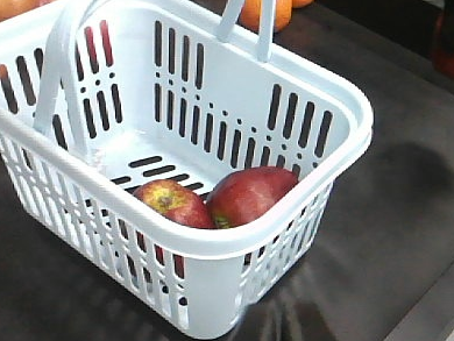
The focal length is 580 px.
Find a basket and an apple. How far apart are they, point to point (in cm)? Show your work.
Basket: pixel (118, 86), depth ≈ 54.1 cm
Apple: pixel (247, 192), depth ≈ 45.2 cm
Difference across the image ≈ 16.0 cm
Depth difference = 54.1 − 45.2 = 8.9 cm
Straight-line distance = √(difference across the image² + depth difference²) = √(16.0² + 8.9²) = 18.3 cm
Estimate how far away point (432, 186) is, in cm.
58.6
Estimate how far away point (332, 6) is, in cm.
80.8
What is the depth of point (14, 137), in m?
0.370
